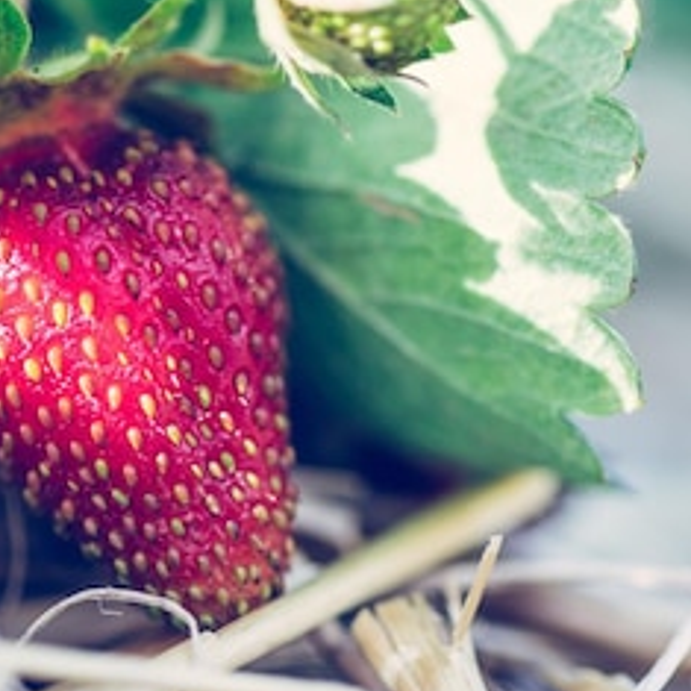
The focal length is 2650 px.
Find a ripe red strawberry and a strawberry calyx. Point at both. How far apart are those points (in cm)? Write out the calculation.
Ripe red strawberry: at (119, 351), depth: about 17.6 cm
Strawberry calyx: at (30, 95), depth: about 17.8 cm
Gap across the image: about 1.8 cm
Depth gap = 17.8 - 17.6 = 0.2 cm
Total distance = sqrt(gap across the image^2 + depth gap^2) = sqrt(1.8^2 + 0.2^2) = 1.8 cm
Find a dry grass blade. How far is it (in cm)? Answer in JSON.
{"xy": [54, 666], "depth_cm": 16.2}
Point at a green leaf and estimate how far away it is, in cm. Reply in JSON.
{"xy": [442, 148], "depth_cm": 18.5}
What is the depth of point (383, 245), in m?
0.189
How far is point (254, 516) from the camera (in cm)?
17.8
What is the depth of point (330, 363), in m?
0.196
